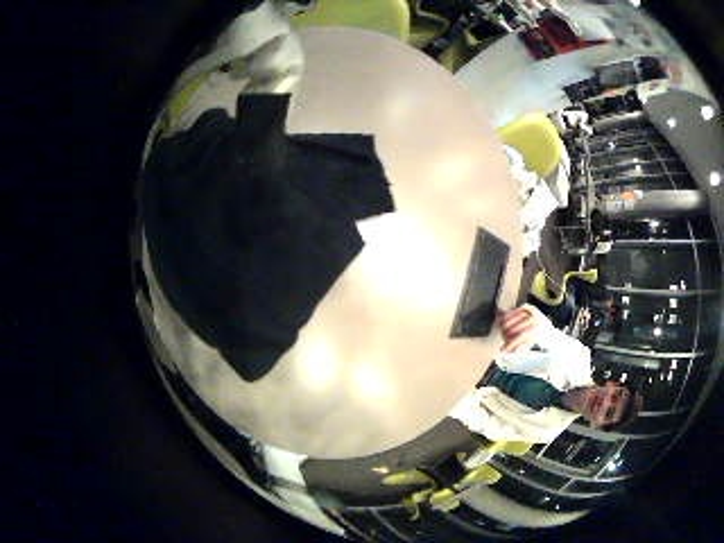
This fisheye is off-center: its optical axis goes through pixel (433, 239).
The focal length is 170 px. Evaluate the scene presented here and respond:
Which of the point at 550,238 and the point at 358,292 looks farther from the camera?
the point at 550,238

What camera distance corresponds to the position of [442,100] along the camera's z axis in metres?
0.30

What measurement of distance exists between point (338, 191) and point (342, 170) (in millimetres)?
28

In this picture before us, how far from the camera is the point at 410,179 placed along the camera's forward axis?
0.26m

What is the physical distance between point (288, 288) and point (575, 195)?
4.67 metres

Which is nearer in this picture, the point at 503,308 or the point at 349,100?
the point at 349,100

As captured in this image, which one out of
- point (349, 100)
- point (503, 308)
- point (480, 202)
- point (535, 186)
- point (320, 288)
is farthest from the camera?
point (535, 186)

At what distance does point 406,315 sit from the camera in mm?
249

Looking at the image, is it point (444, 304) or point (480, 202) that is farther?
point (480, 202)

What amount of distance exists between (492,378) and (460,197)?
77.0 centimetres

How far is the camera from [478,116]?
0.37 meters

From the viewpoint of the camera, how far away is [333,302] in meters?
0.19

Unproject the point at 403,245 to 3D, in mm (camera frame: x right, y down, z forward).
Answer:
(-45, 10, 251)

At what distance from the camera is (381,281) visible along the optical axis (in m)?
0.23

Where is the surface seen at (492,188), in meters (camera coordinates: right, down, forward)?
(0.136, -0.118, 0.380)

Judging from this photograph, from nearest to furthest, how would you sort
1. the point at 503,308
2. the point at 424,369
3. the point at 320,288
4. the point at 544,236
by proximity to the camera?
1. the point at 320,288
2. the point at 424,369
3. the point at 503,308
4. the point at 544,236

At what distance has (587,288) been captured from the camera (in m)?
1.53

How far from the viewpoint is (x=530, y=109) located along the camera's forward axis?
30.21 inches

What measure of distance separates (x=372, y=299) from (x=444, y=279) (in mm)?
128

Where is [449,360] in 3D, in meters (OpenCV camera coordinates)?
(0.030, 0.247, 0.298)

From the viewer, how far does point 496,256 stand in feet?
1.24

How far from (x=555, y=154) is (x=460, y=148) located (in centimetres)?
60.3

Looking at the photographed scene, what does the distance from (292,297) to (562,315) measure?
243.3 cm
